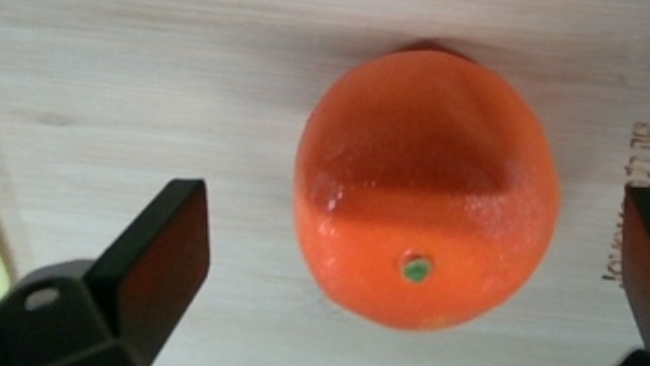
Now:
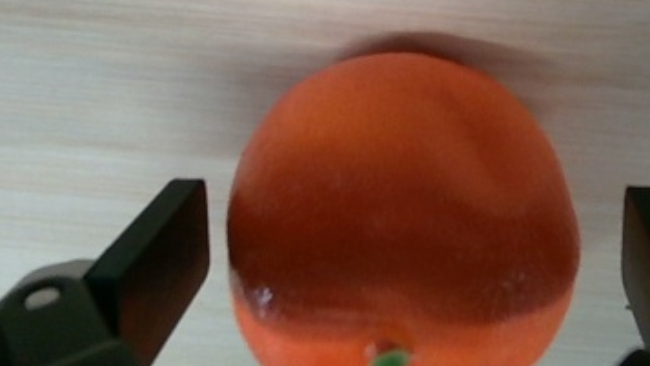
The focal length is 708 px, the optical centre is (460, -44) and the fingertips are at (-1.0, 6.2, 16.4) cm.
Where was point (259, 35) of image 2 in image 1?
[317, 38]
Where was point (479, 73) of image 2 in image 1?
[486, 71]
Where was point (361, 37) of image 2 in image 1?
[395, 40]
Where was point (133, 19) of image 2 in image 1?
[221, 24]
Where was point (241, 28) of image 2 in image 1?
[303, 32]
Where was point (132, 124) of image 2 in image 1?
[211, 110]
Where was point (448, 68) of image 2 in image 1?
[462, 61]
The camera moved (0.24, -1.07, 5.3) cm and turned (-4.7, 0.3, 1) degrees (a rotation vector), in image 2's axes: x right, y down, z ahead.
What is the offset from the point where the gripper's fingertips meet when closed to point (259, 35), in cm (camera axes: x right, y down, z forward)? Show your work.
In image 1: (317, 38)
Lens distortion: small
Corrected for the turn = (317, 38) rotated by (4.7, -0.3, -1) degrees = (315, -18)
Disparity in x = 315 - 259 = 56 px
Pixels from centre = 315 - 460 = -145 px
Depth = (focal length * move right - pixels from centre * move ahead) / disparity = (708 * 0.24 - (-145) * 5.3) / 56 = (169.92 - (-768.5)) / 56 = 938.42 / 56 = 16.8 cm
Right of the camera = (x - centre x) * depth / focal length = (259 - 460) * 16.8 / 708 = -4.8 cm
Down from the camera = (y - centre y) * depth / focal length = (35 - (-44)) * 16.8 / 708 = 1.9 cm
From the fingertips = (right, down, depth) - fingertips = (-4.8, 1.9, 16.8) - (-1.0, 6.2, 16.4) = (-3.8, -4.3, 0.4) cm
If I closed now, would that point be between the fingertips? no
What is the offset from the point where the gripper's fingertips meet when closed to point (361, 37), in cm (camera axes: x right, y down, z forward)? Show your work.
In image 1: (395, 40)
Lens distortion: small
Corrected for the turn = (395, 40) rotated by (4.7, -0.3, -1) degrees = (393, -17)
Disparity in y = -17 - 37 = -54 px
Pixels from centre = -17 - (-44) = 27 px
Depth = (focal length * move down - pixels from centre * move ahead) / disparity = (708 * (-1.07) - 27 * 5.3) / (-54) = (-757.56 - 143.1) / (-54) = -900.66 / (-54) = 16.7 cm
Right of the camera = (x - centre x) * depth / focal length = (361 - 460) * 16.7 / 708 = -2.3 cm
Down from the camera = (y - centre y) * depth / focal length = (37 - (-44)) * 16.7 / 708 = 1.9 cm
From the fingertips = (right, down, depth) - fingertips = (-2.3, 1.9, 16.7) - (-1.0, 6.2, 16.4) = (-1.3, -4.3, 0.3) cm
If I closed now, would that point be between the fingertips? no
